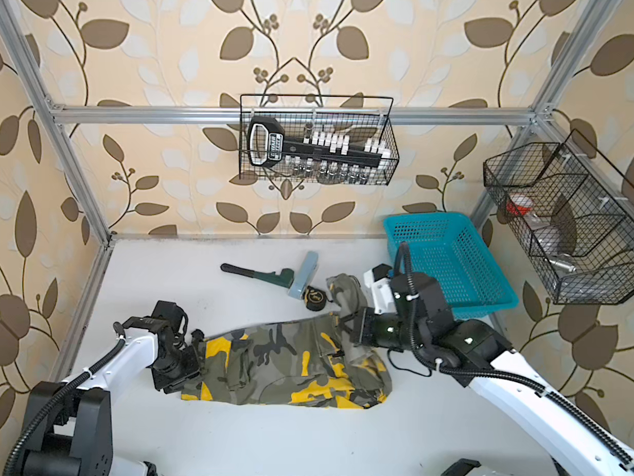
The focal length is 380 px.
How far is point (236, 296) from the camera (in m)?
1.130
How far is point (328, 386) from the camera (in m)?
0.875
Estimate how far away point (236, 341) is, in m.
0.943
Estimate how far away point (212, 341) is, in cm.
95.3
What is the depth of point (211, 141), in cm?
100.5
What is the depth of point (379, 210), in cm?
119.3
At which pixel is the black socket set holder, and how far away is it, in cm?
(267, 145), 86.6 cm
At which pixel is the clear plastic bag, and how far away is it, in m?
(547, 239), 0.815 m
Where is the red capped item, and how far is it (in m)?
(520, 204), 0.822 m
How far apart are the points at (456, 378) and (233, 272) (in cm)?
71.8
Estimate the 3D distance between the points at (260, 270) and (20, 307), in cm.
61.5
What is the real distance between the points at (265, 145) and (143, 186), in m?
0.439
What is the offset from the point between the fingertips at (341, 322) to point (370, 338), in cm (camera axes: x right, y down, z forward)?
2.9, 1.5, -9.8
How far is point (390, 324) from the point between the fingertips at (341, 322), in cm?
13.8
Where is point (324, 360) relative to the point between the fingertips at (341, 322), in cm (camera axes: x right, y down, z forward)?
0.0, 11.9, 19.6
